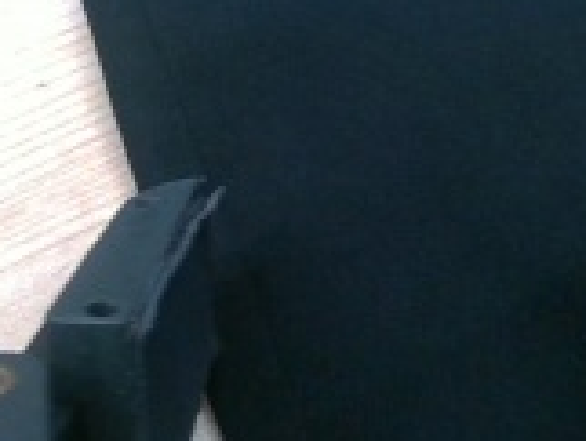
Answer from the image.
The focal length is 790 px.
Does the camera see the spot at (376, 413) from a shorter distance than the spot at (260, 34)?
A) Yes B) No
A)
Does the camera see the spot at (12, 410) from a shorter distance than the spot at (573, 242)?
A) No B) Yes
B)
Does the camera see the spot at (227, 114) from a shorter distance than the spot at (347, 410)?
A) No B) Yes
A)
